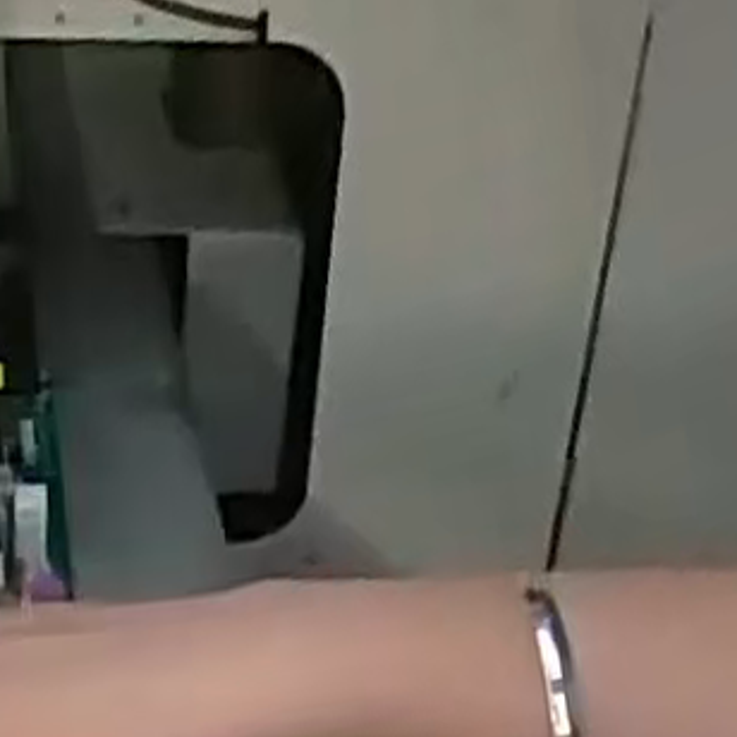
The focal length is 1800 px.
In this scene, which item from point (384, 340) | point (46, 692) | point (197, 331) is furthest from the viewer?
point (197, 331)

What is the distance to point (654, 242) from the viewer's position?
665mm

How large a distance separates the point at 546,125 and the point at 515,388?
0.100m

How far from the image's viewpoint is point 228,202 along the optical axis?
86.5 cm

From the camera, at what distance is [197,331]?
2.469 ft

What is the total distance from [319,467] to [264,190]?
243 mm

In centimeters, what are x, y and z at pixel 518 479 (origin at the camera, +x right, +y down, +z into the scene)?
(5.6, 4.2, 68.3)

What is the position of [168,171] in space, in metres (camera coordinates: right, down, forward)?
(-0.091, -0.090, 0.828)

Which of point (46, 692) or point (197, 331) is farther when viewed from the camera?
point (197, 331)

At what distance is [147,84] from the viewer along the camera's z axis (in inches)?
29.55

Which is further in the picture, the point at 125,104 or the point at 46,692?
the point at 125,104

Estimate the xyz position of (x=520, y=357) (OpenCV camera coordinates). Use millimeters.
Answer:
(54, -3, 666)

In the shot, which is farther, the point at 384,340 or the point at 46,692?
the point at 384,340

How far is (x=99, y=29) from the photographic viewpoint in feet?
1.869

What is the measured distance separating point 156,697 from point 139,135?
453 millimetres

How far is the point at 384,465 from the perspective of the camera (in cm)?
66.2

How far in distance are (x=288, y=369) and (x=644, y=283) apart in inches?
6.66

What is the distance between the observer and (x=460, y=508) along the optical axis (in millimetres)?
677

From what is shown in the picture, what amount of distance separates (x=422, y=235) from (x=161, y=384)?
10.4 cm

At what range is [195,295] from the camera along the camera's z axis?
74.8 cm

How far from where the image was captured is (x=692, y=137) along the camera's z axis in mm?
648

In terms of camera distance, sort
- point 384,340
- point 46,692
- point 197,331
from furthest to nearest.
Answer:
point 197,331 → point 384,340 → point 46,692

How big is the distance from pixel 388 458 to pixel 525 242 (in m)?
0.090
